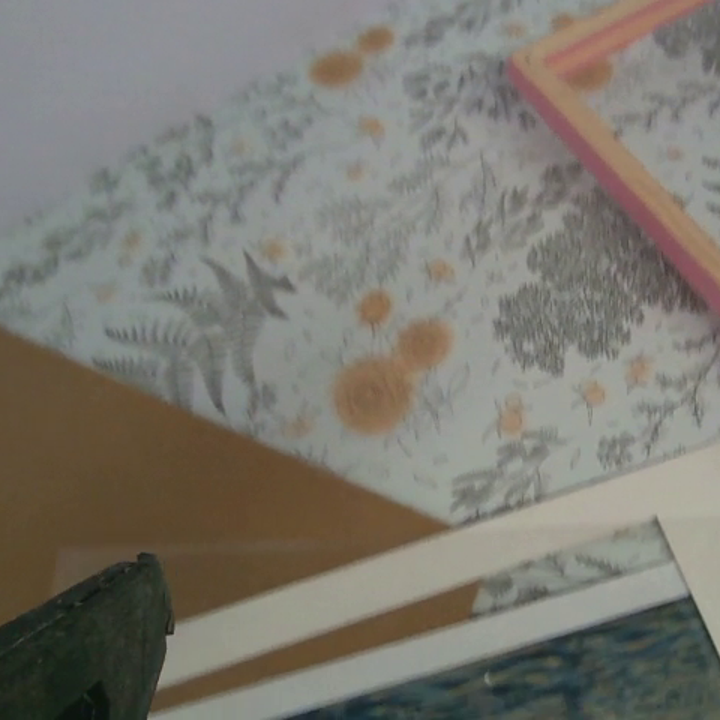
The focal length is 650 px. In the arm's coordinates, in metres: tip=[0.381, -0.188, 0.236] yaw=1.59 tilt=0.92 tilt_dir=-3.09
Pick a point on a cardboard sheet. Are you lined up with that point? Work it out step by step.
Cardboard sheet: at (8, 468)
Where the gripper would land if lowered straight down: (492, 664)
Offset right in the image ≈ -0.261 m
Offset up in the image ≈ 0.096 m
Image right, in the arm's axes = (cos(yaw), sin(yaw)) = (cos(1.59), sin(1.59)) = (-0.019, 1.000)
Image up, in the arm's axes = (-sin(yaw), cos(yaw)) = (-1.000, -0.019)
Move = offset right × image right + offset up × image up = -0.261 × (-0.019, 1.000) + 0.096 × (-1.000, -0.019) = (-0.091, -0.263) m
Goal = tip + move = (0.381, -0.188) + (-0.091, -0.263) = (0.290, -0.451) m
Length of the move = √((-0.091)² + (-0.263)²) = 0.278 m
Lined up (within 0.02 m)? 0.278 ≥ 0.02, so no
